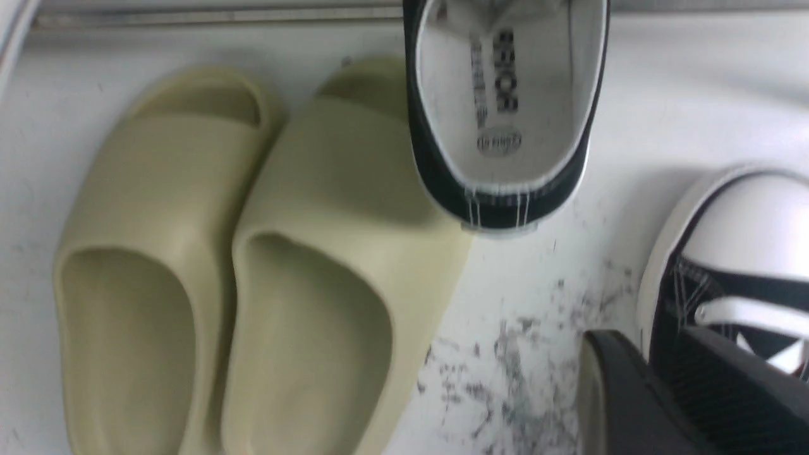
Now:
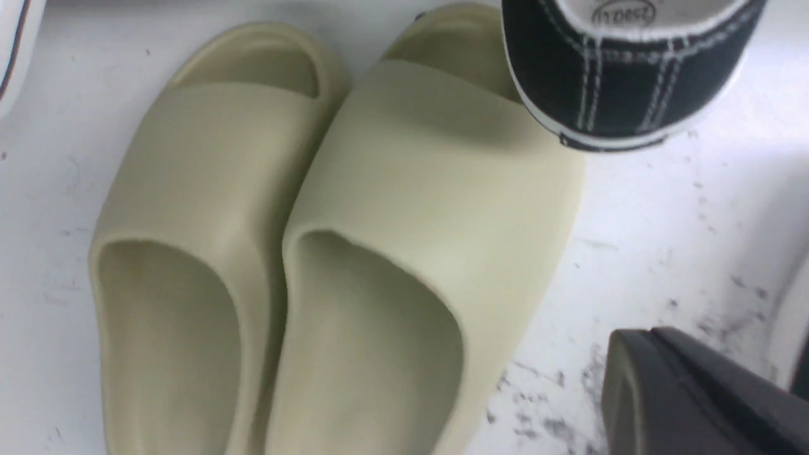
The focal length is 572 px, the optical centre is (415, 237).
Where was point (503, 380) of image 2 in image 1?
[429, 355]
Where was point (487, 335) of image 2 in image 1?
[409, 313]
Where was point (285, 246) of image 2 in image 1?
[235, 247]
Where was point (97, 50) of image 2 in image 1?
[49, 79]
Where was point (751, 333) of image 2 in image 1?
[623, 304]
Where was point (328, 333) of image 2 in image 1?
[275, 324]
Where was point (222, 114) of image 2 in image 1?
[177, 136]
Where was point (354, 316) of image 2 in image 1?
[298, 308]
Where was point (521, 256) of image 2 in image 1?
[435, 248]
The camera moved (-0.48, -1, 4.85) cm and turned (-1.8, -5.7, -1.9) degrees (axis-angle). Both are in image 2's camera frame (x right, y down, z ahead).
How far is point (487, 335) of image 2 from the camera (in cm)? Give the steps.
In image 1: (409, 313)
Lens distortion: small
With the camera's turn undone = (409, 313) rotated by (1.8, 5.7, 1.9) degrees = (464, 296)
Disparity in y = 296 − 335 = -39 px
Pixels from centre = 296 − 237 = 59 px
Depth = (focal length × move down − pixels from centre × move ahead) ÷ disparity = (572 × (-1) − 59 × 4.85) ÷ (-39) = (-572 − 286.15) ÷ (-39) = -858.15 ÷ (-39) = 22.0 cm
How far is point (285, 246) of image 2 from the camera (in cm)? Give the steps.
In image 1: (235, 247)
Lens distortion: small
With the camera's turn undone = (235, 247) rotated by (1.8, 5.7, 1.9) degrees = (296, 224)
Disparity in y = 224 − 246 = -22 px
Pixels from centre = 224 − 237 = -13 px
Depth = (focal length × move down − pixels from centre × move ahead) ÷ disparity = (572 × (-1) − (-13) × 4.85) ÷ (-22) = (-572 − (-63.05)) ÷ (-22) = -508.95 ÷ (-22) = 23.1 cm
